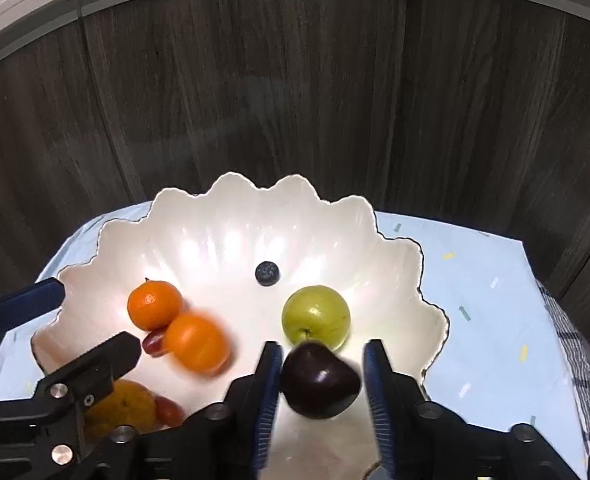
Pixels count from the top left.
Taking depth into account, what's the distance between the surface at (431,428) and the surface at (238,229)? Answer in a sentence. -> Between the surface at (431,428) and the surface at (238,229), the distance is 9.9 inches.
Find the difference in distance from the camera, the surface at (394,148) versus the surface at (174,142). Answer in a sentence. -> The depth gap between the surface at (174,142) and the farther surface at (394,148) is 5.1 inches.
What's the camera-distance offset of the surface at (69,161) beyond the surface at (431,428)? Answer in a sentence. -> Subtracting the depth of the surface at (431,428) from that of the surface at (69,161) gives 11.8 inches.
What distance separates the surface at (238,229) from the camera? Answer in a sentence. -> The estimated depth of the surface at (238,229) from the camera is 11.6 inches.
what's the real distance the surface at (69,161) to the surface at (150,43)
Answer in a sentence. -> A straight line from the surface at (69,161) to the surface at (150,43) would be 7.5 inches long.
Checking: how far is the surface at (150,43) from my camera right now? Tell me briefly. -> The depth at the surface at (150,43) is 12.5 inches.
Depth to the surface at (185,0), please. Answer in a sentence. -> The estimated depth of the surface at (185,0) from the camera is 11.7 inches.
